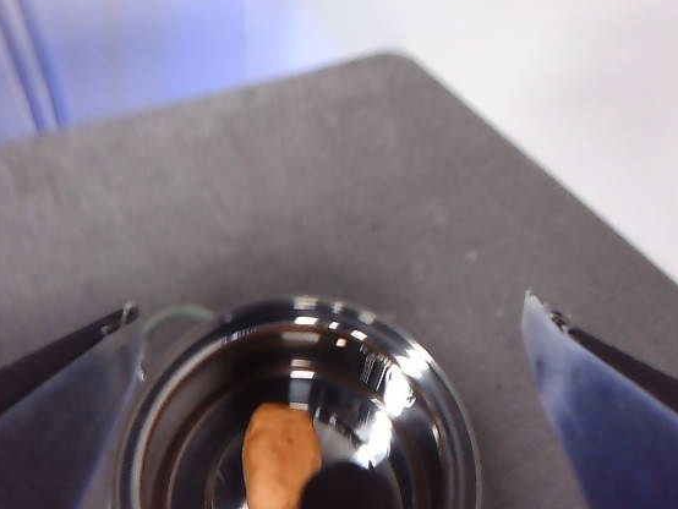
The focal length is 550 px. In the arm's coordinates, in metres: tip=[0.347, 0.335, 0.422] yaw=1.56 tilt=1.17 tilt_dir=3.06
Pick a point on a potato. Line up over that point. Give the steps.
Potato: at (280, 454)
Where the gripper would land: below the picture
Error right in the picture ≈ 0.006 m
Error up in the picture ≈ 0.079 m
Picture right, in the arm's axes = (cos(yaw), sin(yaw)) = (cos(1.56), sin(1.56)) = (0.011, 1.000)
Picture up, in the arm's axes = (-sin(yaw), cos(yaw)) = (-1.000, 0.011)
Move = error right × picture right + error up × picture up = 0.006 × (0.011, 1.000) + 0.079 × (-1.000, 0.011) = (-0.079, 0.007) m
New position = tip + move = (0.347, 0.335) + (-0.079, 0.007) = (0.268, 0.342) m
Length of the move = √((-0.079)² + 0.007²) = 0.079 m
Lined up before moving (within 0.02 m)? 0.079 ≥ 0.02, so no
